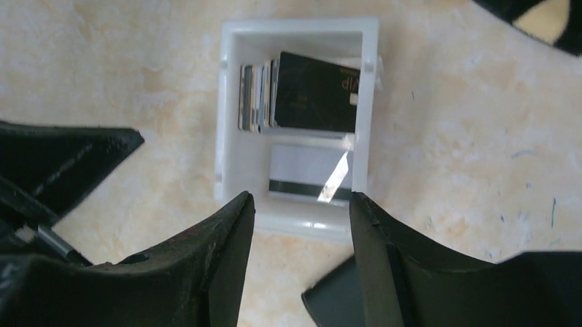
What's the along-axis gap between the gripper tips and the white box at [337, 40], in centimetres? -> 14.1cm
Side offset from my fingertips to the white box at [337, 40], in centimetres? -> 2.5cm right
